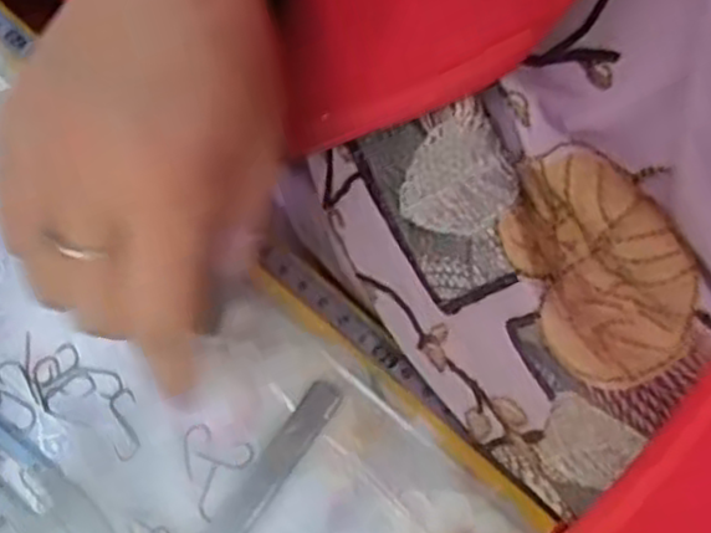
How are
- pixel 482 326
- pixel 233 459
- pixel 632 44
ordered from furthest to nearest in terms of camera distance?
pixel 233 459 → pixel 482 326 → pixel 632 44

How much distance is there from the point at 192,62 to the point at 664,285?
0.443ft

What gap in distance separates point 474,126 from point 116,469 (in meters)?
0.172

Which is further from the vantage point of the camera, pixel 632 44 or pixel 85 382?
pixel 85 382

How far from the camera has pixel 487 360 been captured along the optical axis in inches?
11.37

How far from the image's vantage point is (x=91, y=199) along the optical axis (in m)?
0.232

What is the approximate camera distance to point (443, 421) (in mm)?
323

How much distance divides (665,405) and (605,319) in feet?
0.088

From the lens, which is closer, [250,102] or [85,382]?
[250,102]

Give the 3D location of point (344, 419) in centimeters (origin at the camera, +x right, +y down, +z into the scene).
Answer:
(-0.4, 5.5, 32.1)

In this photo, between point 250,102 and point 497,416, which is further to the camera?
point 497,416

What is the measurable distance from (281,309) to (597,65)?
0.473 ft

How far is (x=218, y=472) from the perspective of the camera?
12.24 inches

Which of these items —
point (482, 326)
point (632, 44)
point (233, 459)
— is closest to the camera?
point (632, 44)

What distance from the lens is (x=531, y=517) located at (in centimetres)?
31.5

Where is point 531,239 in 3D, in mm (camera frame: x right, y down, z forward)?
(47, -7, 249)

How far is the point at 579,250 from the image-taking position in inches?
10.05

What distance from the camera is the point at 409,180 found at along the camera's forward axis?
0.280m

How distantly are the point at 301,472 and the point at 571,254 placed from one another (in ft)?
0.404

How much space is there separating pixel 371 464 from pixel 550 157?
0.135 meters

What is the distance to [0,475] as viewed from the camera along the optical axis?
30.2 cm

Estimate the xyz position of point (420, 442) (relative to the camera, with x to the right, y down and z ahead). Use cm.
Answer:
(2.3, 6.3, 32.2)

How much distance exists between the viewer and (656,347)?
246 millimetres
